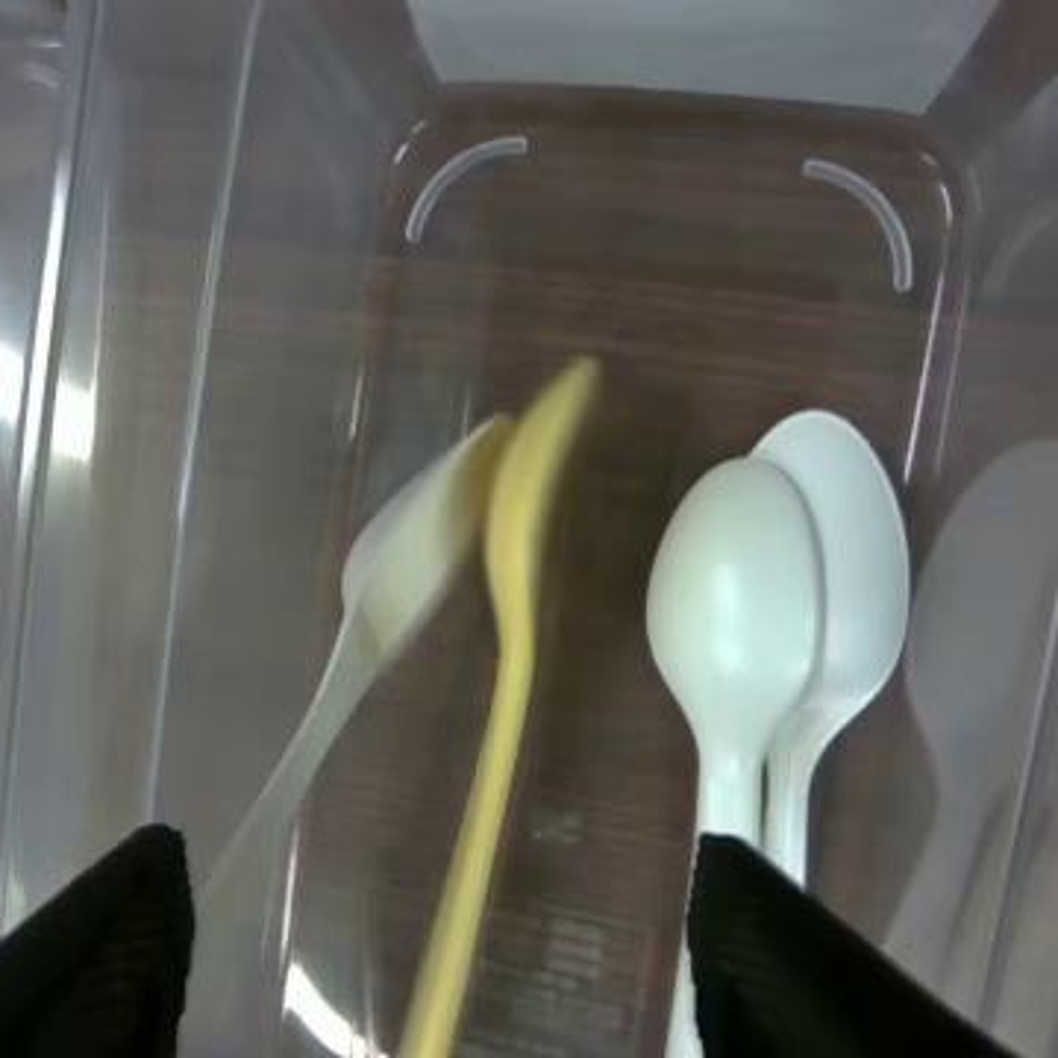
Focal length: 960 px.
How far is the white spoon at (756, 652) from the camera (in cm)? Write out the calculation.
Actual size ≈ 3.1 cm
Edges: (653, 652), (815, 652)
Size in pixels = 815 − 653 = 162 px
Depth = focal length × actual size / size in pixels = 960 × 3.1 / 162 = 18.4 cm
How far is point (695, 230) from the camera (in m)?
0.194
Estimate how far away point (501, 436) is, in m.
0.204
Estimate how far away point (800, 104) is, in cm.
18.8
